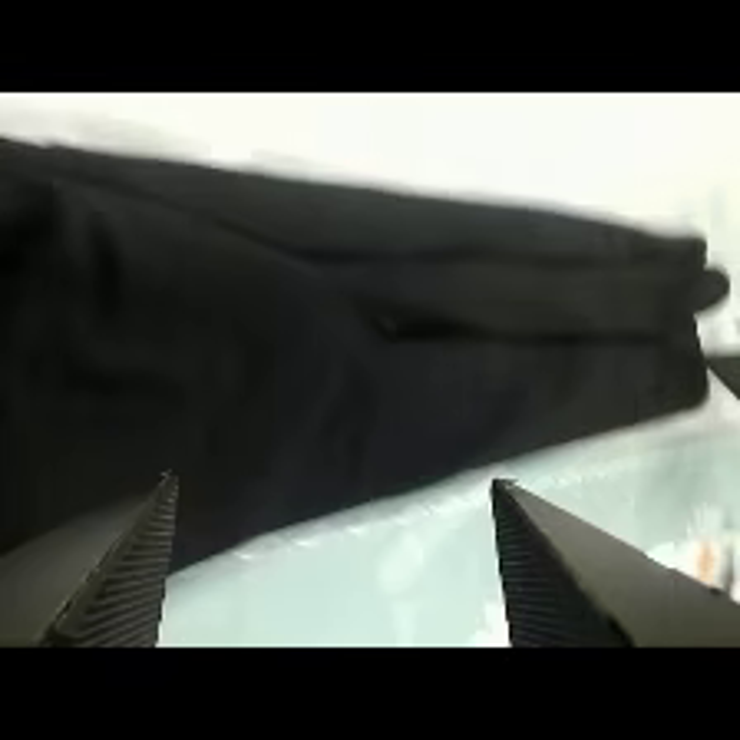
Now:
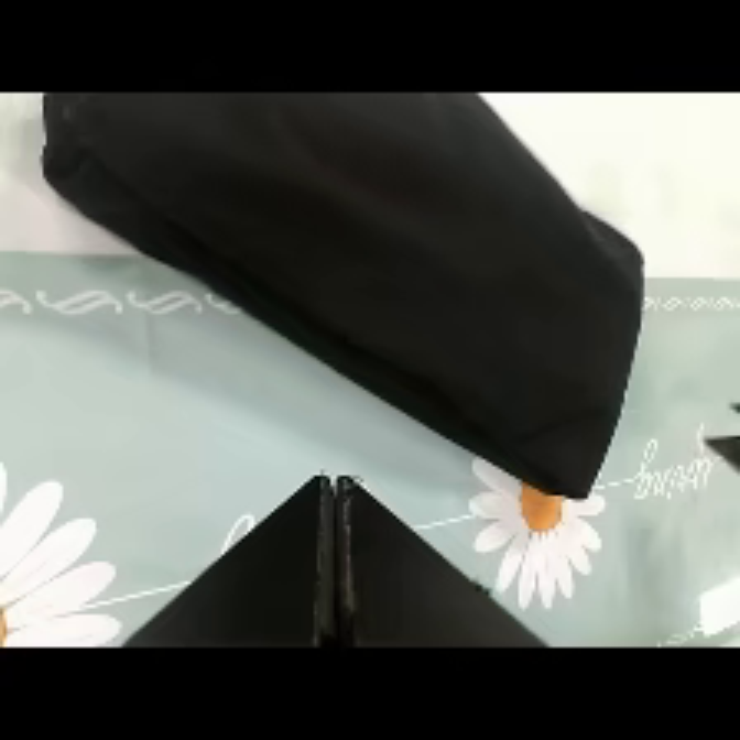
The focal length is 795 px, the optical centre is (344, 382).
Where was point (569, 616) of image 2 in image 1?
out of view
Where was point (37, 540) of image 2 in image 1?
out of view
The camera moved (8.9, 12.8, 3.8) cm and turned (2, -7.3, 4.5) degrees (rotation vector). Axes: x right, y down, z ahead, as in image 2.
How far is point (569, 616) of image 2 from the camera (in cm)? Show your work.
Same point in image 1: out of view, so can't triangulate
Depth by eye ≈ 46.4 cm
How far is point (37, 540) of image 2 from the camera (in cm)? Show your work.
Same point in image 1: out of view, so can't triangulate
Depth by eye ≈ 28.6 cm
